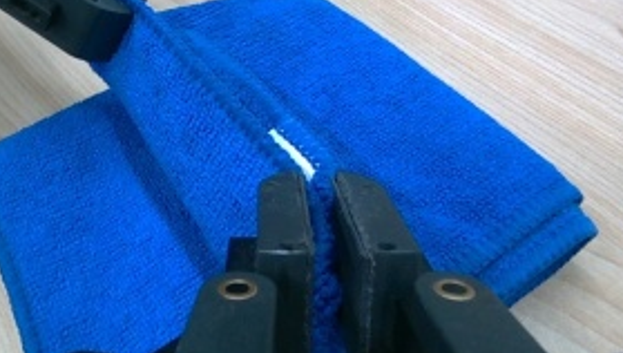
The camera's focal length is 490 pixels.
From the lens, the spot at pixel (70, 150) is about 0.173 m away.
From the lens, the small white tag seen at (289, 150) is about 0.104 m away.
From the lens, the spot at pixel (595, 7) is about 0.224 m away.
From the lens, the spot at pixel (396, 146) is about 0.149 m away.
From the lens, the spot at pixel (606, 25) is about 0.216 m away.
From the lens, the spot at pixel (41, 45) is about 0.232 m away.
